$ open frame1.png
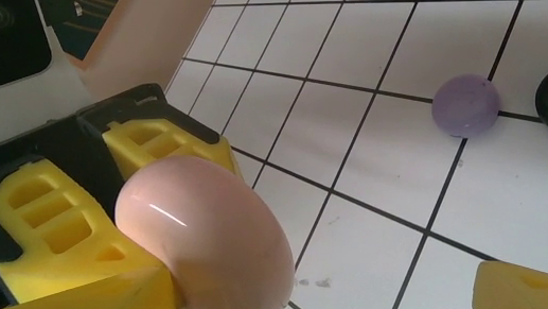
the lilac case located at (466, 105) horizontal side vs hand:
right
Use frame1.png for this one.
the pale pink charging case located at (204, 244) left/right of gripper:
left
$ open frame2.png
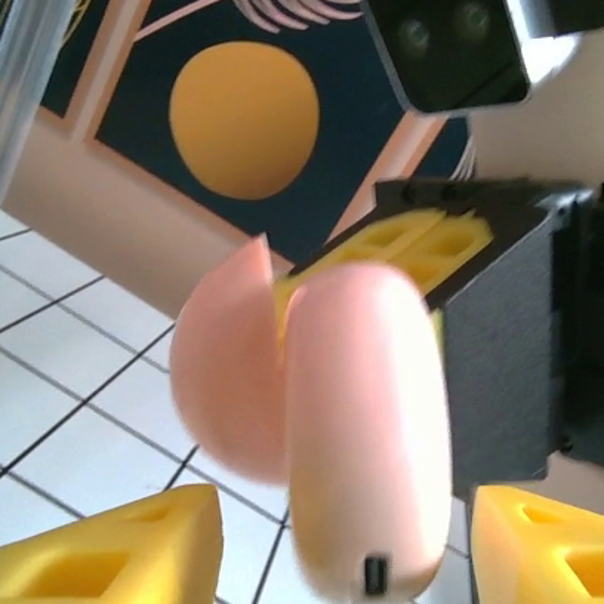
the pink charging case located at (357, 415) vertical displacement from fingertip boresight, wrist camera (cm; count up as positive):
3.1
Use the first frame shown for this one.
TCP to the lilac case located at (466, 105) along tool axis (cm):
21.2
